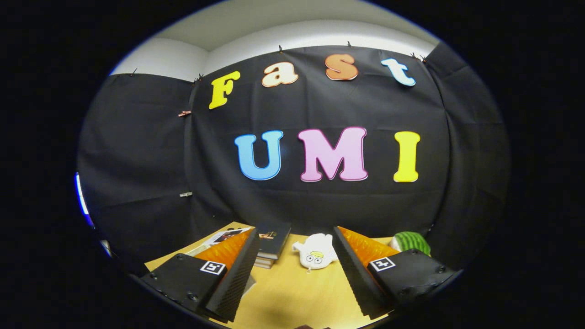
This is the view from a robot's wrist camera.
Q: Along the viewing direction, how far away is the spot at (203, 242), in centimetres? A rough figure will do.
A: 65
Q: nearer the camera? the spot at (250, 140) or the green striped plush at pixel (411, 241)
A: green striped plush at pixel (411, 241)
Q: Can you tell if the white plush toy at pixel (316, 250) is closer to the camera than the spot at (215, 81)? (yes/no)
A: yes
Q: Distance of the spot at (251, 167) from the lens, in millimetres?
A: 891
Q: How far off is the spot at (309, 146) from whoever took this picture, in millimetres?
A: 781
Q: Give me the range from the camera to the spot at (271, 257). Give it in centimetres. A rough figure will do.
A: 45
